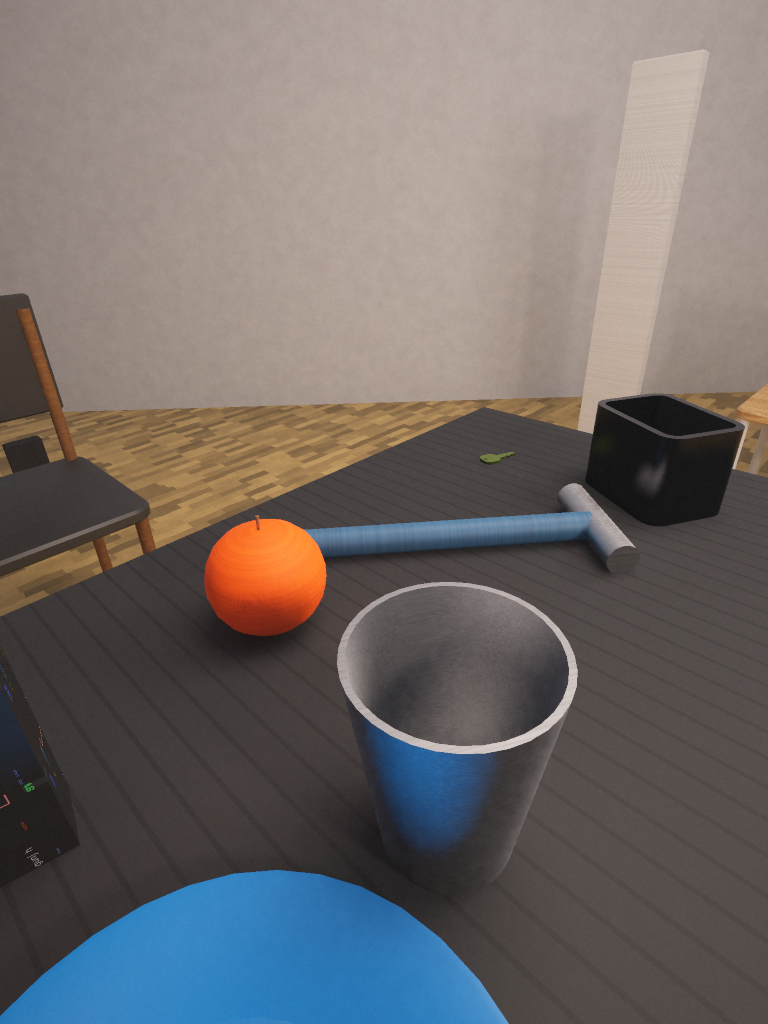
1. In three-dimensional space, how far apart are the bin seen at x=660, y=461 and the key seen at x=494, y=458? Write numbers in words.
One hundred ninety-six millimetres.
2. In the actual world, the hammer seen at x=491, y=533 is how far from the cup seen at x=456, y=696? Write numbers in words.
Two hundred fourteen millimetres.
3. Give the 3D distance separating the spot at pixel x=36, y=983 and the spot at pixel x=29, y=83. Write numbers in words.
Three thousand three hundred sixty-one millimetres.
